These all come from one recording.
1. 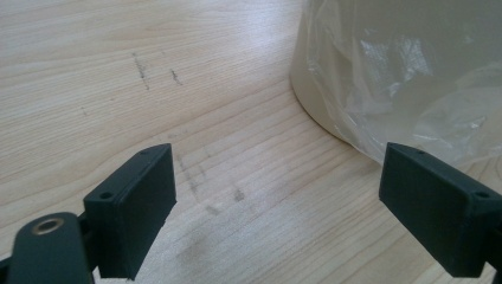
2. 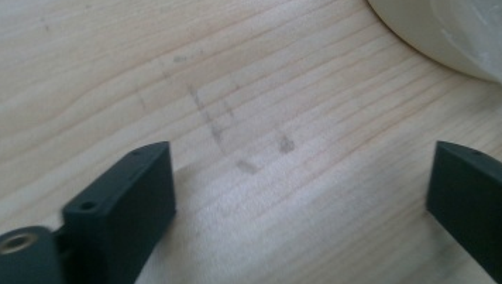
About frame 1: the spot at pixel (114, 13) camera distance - 23 centimeters
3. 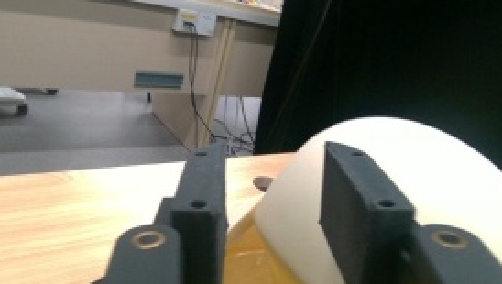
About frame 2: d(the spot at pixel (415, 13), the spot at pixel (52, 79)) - 15 centimeters
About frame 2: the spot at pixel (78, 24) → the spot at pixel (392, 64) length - 14 centimeters
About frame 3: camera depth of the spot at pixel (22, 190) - 41 centimeters
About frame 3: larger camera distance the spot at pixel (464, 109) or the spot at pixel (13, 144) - the spot at pixel (13, 144)
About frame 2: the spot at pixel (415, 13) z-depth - 12 centimeters
